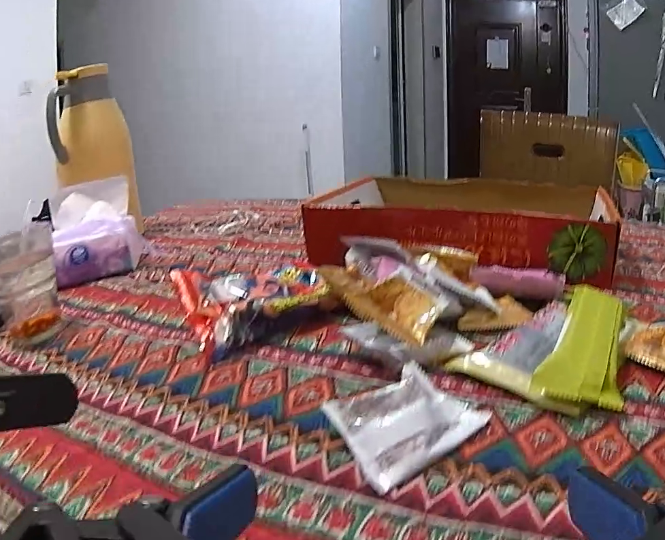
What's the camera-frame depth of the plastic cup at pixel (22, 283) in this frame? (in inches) Depth: 16.9 inches.
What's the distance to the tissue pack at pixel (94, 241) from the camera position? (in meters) It's 0.599 meters away.
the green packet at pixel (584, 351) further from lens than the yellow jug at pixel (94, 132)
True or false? False.
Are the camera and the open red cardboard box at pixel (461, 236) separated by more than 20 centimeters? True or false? True.
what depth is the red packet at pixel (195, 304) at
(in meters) About 0.391 meters from the camera.
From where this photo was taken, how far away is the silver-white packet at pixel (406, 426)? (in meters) I'd say 0.255 meters.
